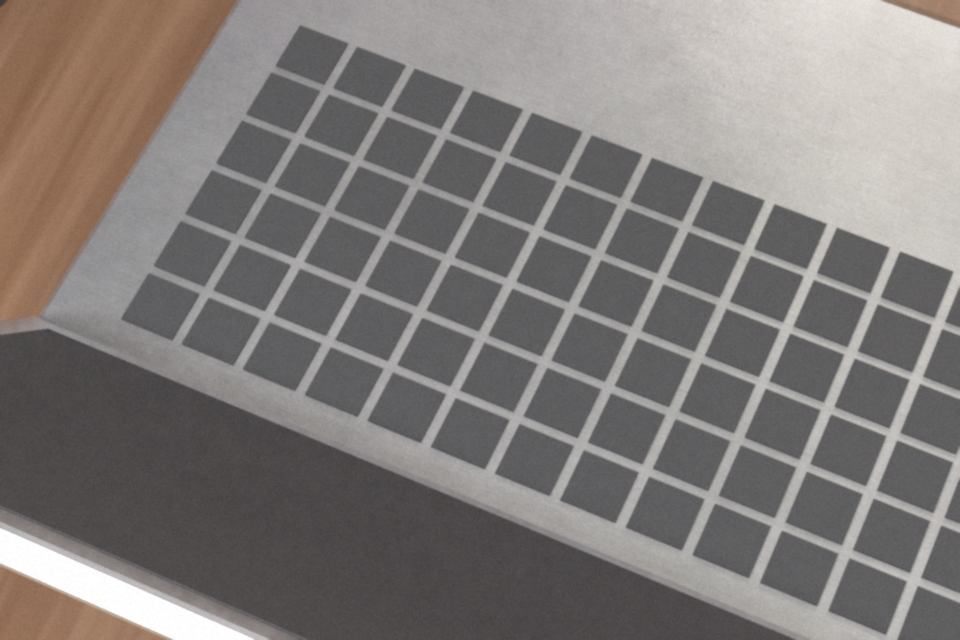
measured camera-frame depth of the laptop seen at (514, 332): 24.9 inches
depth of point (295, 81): 26.5 inches
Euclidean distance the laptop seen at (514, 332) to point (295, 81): 4.2 inches
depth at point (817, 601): 23.4 inches
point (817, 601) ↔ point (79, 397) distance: 7.8 inches
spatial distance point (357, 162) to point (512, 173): 1.8 inches
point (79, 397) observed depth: 21.9 inches
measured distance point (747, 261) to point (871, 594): 4.1 inches
